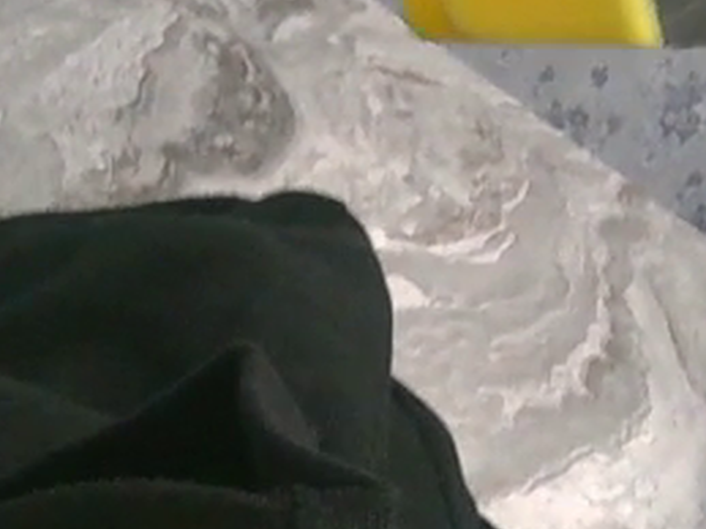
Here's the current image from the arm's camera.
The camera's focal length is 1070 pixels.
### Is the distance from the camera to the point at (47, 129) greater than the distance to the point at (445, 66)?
no

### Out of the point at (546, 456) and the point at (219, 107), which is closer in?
the point at (546, 456)

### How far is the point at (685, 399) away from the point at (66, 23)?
approximately 34.2 cm

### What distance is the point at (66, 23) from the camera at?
approximately 50.2 cm

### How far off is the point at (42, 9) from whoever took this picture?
approximately 49.9 cm

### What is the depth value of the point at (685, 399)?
approximately 51.9 cm

